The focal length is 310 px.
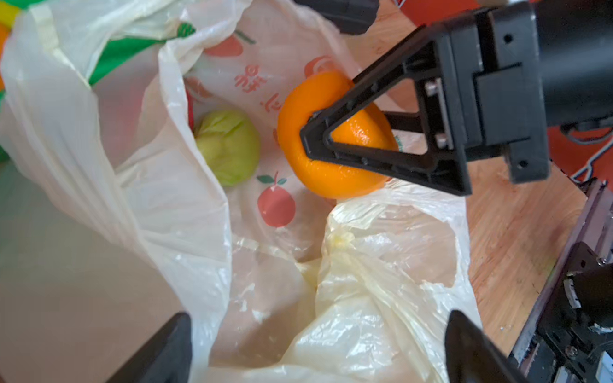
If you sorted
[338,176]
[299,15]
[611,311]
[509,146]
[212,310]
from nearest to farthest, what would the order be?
1. [509,146]
2. [212,310]
3. [338,176]
4. [299,15]
5. [611,311]

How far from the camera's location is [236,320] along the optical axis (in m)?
0.28

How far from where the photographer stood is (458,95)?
110 mm

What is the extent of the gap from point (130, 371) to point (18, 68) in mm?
119

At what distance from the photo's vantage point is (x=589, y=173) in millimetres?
606

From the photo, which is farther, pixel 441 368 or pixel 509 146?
pixel 441 368

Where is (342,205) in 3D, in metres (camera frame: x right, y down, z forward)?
(0.032, 0.010, 0.272)

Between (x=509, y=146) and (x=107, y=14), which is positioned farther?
(x=107, y=14)

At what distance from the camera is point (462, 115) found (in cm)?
11.3

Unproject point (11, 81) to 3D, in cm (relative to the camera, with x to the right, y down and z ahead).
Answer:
(-11.5, -4.1, 12.1)

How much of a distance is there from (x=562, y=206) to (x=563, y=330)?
216mm

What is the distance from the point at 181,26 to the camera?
6.92 inches

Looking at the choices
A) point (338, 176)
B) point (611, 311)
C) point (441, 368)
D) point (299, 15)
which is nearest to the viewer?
point (338, 176)

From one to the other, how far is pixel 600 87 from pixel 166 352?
174mm

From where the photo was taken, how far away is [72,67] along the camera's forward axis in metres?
0.13

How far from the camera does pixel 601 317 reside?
38.6cm

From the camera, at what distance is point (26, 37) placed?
0.12m

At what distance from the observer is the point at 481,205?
450 millimetres

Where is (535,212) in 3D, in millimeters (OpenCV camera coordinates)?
(362, 29, 483)

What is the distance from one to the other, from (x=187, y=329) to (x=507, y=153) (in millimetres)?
127

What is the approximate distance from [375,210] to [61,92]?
0.722 feet

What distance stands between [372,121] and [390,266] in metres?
0.14
